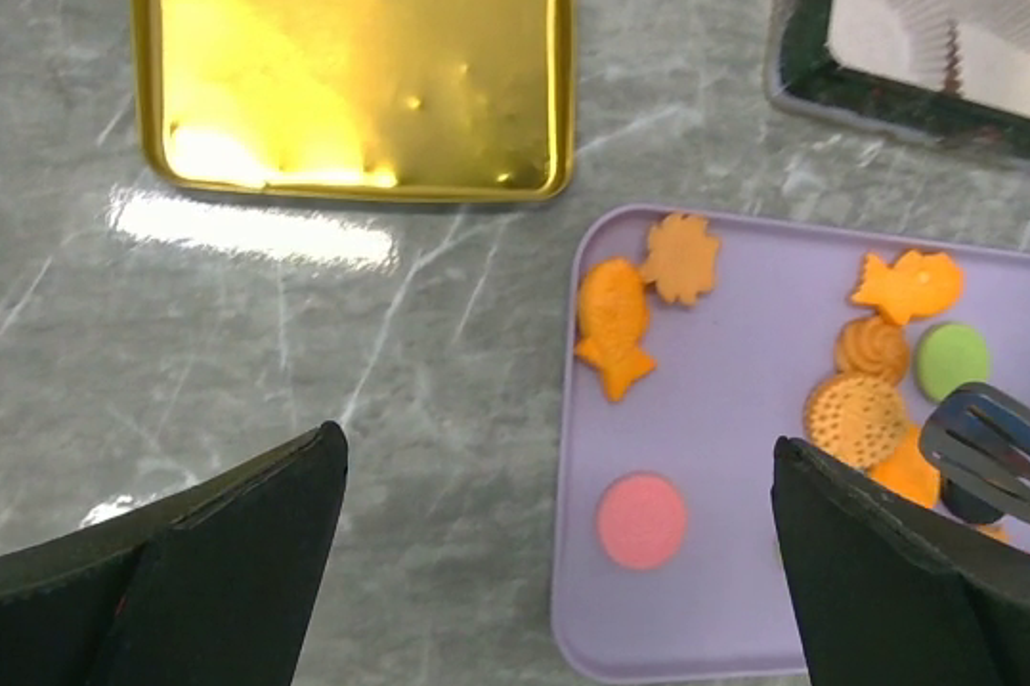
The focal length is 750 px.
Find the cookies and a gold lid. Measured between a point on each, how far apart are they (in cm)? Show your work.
Cookies: at (616, 327), depth ≈ 33.2 cm
Gold lid: at (350, 39), depth ≈ 31.9 cm
Offset in the image plane ≈ 16.8 cm
Depth offset = 33.2 − 31.9 = 1.3 cm
Distance = √(offset in the image plane² + depth offset²) = √(16.8² + 1.3²) = 16.9 cm
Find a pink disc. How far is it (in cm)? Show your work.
Position in the image: (643, 520)
Edges: (642, 474), (642, 570)
Span in pixels = 570 − 474 = 96 px
Physical span ≈ 4.4 cm
Depth = focal length × physical span / span in pixels = 750 × 4.4 / 96 = 34.4 cm
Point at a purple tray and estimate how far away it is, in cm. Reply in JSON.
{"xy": [759, 339], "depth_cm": 37.0}
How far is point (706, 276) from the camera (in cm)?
34.9
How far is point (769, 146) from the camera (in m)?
0.38
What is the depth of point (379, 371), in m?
0.33
